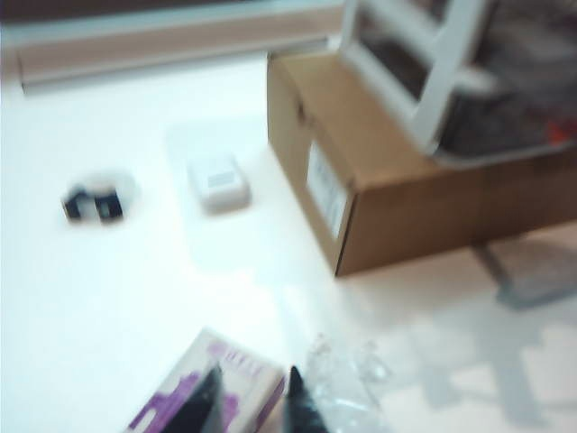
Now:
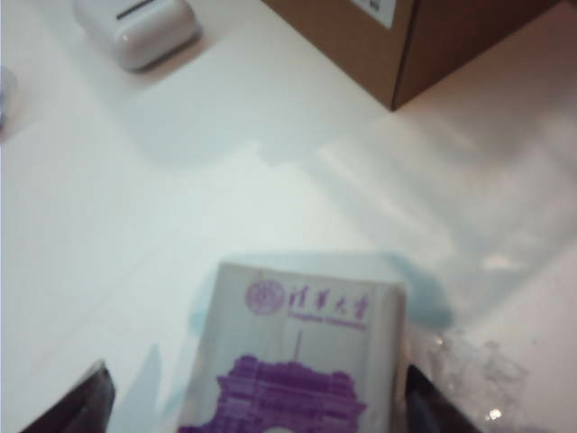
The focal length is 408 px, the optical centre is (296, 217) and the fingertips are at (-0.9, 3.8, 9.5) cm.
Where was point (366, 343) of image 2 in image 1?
[253, 386]
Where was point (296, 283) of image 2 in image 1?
[232, 349]
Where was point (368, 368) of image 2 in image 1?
[248, 396]
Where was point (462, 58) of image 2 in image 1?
[385, 260]
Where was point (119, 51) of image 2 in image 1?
[202, 201]
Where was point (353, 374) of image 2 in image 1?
[241, 396]
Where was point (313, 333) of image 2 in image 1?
[230, 374]
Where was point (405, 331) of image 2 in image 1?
[277, 394]
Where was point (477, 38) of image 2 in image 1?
[394, 253]
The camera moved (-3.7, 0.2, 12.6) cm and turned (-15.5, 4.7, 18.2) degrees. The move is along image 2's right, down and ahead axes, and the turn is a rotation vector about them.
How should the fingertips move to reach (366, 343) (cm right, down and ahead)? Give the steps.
In image 1: (253, 386)
Lens distortion: small
Without the rotation = (253, 386) rotated by (15.5, -4.7, -18.2) degrees = (258, 279)
Disparity in x = 258 - 366 = -108 px
Pixels from centre = 258 - 296 = -38 px
Depth = (focal length * move right - pixels from centre * move ahead) / disparity = (408 * (-3.7) - (-38) * 12.6) / (-108) = (-1509.6 - (-478.8)) / (-108) = -1030.8 / (-108) = 9.5 cm
Right of the camera = (x - centre x) * depth / focal length = (366 - 296) * 9.5 / 408 = 1.6 cm
Down from the camera = (y - centre y) * depth / focal length = (343 - 217) * 9.5 / 408 = 2.9 cm
From the fingertips = (right, down, depth) - fingertips = (1.6, 2.9, 9.5) - (-0.9, 3.8, 9.5) = (2.5, -0.9, 0.0) cm
Between the fingers? maybe
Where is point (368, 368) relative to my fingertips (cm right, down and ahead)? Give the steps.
In image 1: (248, 396)
Lens distortion: small
Without the rotation = (248, 396) rotated by (15.5, -4.7, -18.2) degrees = (257, 289)
Disparity in x = 257 - 368 = -111 px
Pixels from centre = 257 - 296 = -39 px
Depth = (focal length * move right - pixels from centre * move ahead) / disparity = (408 * (-3.7) - (-39) * 12.6) / (-111) = (-1509.6 - (-491.4)) / (-111) = -1018.2 / (-111) = 9.2 cm
Right of the camera = (x - centre x) * depth / focal length = (368 - 296) * 9.2 / 408 = 1.6 cm
Down from the camera = (y - centre y) * depth / focal length = (368 - 217) * 9.2 / 408 = 3.4 cm
From the fingertips = (right, down, depth) - fingertips = (1.6, 3.4, 9.2) - (-0.9, 3.8, 9.5) = (2.5, -0.4, -0.3) cm
Between the fingers? maybe
